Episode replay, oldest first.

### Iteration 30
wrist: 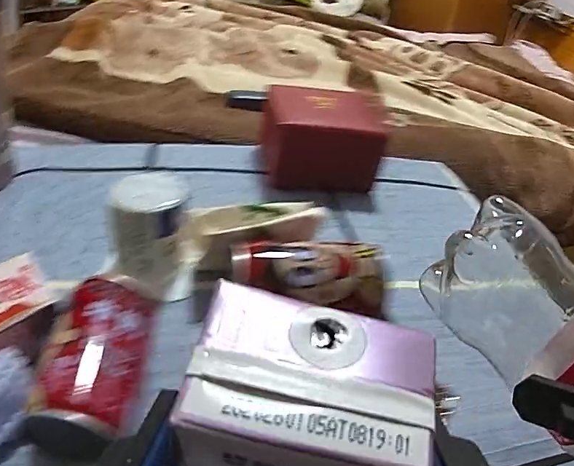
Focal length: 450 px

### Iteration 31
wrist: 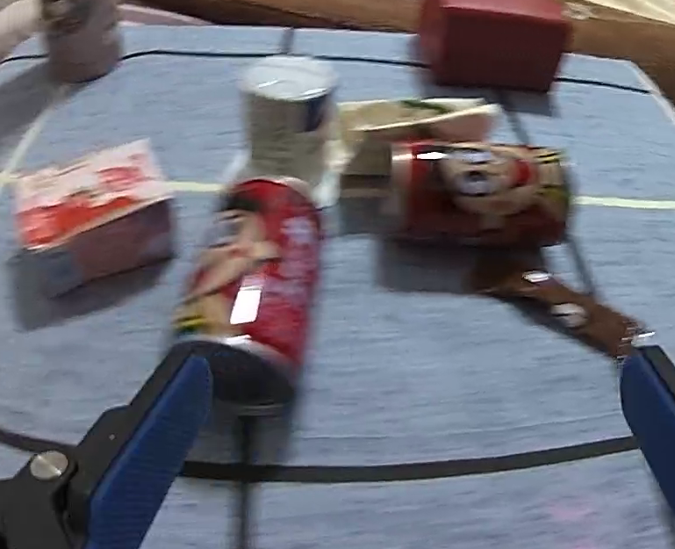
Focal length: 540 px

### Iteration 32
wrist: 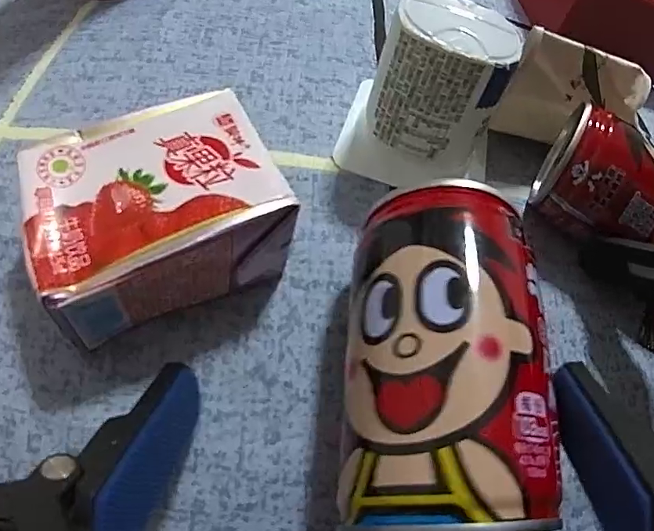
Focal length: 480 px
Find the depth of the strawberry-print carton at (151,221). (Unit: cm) 11
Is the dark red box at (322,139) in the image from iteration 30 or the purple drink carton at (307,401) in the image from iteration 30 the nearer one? purple drink carton
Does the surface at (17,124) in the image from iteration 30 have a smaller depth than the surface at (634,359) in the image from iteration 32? no
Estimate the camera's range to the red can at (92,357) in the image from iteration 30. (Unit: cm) 17
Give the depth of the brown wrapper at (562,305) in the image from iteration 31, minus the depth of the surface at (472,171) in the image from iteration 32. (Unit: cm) 4
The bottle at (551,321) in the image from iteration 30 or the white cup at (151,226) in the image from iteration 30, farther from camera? white cup
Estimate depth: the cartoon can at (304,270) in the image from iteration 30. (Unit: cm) 24
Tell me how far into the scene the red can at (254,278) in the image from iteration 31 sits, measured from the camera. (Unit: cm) 18
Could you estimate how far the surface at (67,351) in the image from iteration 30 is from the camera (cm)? 17
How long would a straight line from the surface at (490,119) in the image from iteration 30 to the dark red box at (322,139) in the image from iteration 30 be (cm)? 70
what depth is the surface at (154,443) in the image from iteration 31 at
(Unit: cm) 9
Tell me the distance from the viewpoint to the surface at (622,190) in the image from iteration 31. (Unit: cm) 30
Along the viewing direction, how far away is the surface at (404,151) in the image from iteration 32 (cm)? 17
